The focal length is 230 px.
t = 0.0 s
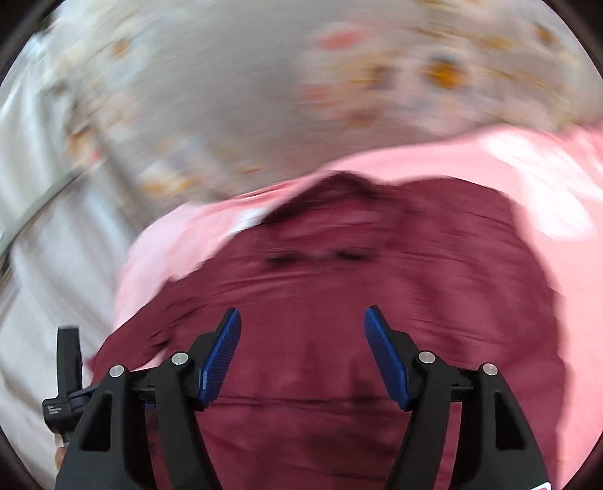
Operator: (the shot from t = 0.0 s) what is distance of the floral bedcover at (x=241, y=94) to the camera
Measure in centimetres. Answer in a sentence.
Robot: It's about 34.3 centimetres away.
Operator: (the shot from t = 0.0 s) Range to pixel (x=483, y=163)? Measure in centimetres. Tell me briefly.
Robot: 25.9 centimetres, roughly.
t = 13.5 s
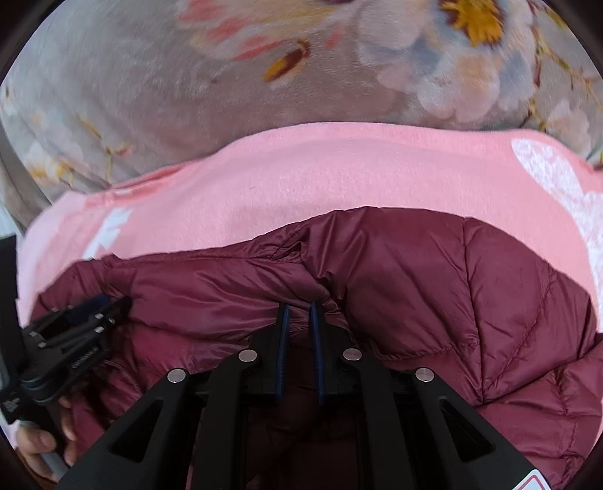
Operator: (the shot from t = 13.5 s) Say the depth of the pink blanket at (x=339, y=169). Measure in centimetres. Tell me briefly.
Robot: Close to 16.5 centimetres.
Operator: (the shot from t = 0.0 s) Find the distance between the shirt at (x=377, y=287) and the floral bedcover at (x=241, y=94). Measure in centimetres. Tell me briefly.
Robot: ~39.2 centimetres
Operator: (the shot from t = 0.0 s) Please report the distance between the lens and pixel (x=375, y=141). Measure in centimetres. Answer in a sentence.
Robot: I'd estimate 42.0 centimetres.
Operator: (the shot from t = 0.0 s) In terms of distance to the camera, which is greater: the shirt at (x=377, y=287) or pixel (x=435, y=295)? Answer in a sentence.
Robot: The shirt at (x=377, y=287) is further.
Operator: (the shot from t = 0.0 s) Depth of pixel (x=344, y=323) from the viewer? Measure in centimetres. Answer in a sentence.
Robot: I'd estimate 20.9 centimetres.
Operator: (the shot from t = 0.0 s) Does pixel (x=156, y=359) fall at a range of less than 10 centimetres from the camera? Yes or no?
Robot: No.
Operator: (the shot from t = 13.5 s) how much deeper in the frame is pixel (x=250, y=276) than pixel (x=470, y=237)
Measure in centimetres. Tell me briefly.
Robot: Estimated 3.1 centimetres.
